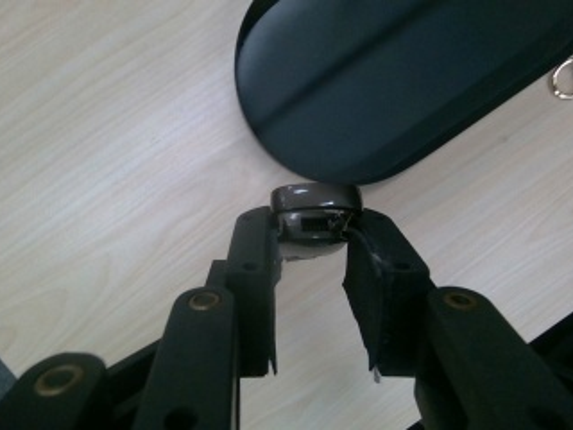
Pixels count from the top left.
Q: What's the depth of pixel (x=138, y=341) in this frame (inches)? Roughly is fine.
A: It's 11 in away.
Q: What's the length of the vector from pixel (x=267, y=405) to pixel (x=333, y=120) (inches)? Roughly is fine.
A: 9 in or so.
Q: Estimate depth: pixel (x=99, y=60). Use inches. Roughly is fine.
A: Approximately 10 in.
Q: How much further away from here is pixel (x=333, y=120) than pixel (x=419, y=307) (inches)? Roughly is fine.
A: Close to 8 in.
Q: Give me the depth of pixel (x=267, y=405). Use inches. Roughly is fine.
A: About 12 in from the camera.
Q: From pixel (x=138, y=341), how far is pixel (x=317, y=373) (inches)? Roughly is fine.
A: About 6 in apart.
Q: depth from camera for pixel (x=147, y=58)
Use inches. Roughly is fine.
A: 11 in, roughly.
